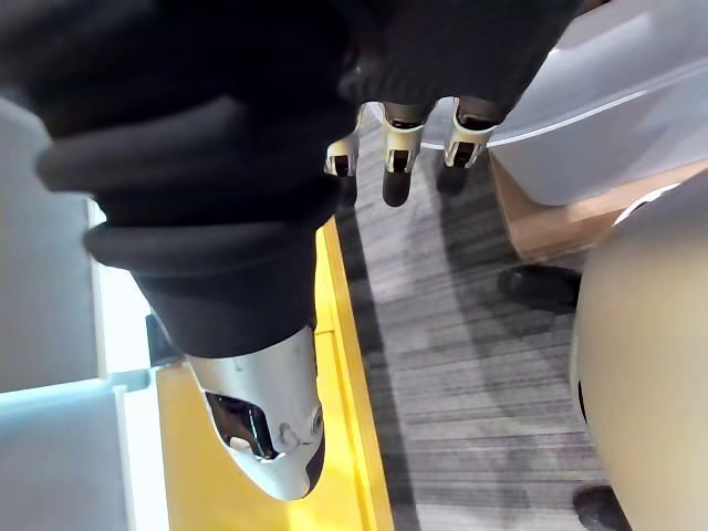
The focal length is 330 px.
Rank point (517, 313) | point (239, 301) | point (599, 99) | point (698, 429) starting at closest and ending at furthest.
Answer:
point (239, 301), point (698, 429), point (599, 99), point (517, 313)

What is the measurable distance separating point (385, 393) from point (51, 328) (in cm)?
86.1

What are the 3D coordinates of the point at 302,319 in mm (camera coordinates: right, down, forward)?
(-8, 8, 62)

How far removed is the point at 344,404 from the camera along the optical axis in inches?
18.89

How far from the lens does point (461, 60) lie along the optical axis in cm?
7.1

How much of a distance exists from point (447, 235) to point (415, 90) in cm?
59.4

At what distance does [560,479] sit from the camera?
519 millimetres

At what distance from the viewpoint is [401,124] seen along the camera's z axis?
149mm

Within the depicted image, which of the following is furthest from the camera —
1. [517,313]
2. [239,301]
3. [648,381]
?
[517,313]

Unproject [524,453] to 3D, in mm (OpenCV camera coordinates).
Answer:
(292, 286, 546)

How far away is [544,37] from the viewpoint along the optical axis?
0.069 metres

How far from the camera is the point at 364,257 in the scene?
2.381ft

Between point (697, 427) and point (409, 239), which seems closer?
point (697, 427)

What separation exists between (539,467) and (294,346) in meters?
0.640

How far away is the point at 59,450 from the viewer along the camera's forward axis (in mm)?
818

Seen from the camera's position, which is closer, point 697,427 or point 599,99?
point 697,427

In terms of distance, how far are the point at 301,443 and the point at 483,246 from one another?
0.605 meters

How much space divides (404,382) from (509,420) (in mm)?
188

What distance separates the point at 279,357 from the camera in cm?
6.0

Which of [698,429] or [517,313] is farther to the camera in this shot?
[517,313]

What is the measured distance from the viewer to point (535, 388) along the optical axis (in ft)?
1.793

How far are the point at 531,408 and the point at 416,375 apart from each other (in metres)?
0.194

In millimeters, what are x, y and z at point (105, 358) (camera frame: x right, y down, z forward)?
(-684, 234, 956)
